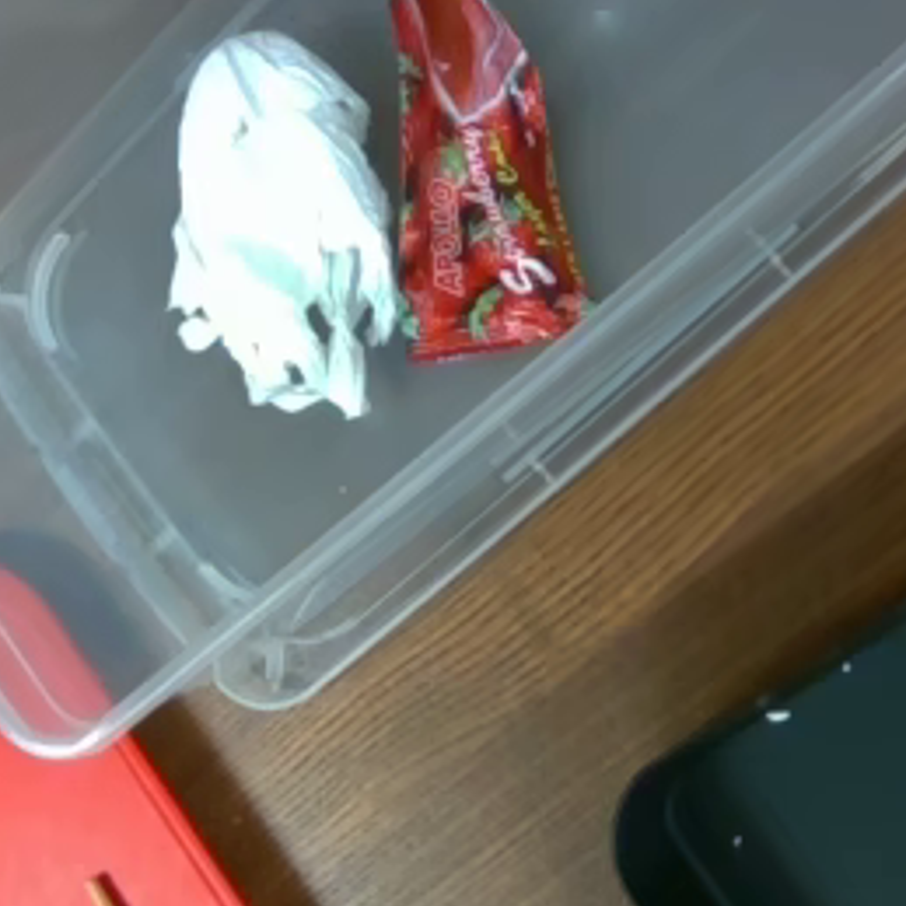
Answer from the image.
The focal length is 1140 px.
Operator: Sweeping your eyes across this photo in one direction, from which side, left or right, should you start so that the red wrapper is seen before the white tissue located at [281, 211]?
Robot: Right.
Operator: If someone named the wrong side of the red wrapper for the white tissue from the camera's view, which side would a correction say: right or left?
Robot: Left.
